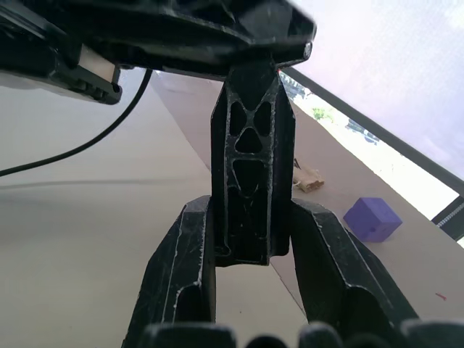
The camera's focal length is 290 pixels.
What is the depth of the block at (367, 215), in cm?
41.3
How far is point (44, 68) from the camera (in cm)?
8.1
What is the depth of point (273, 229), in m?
0.09
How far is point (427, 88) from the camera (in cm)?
68.2
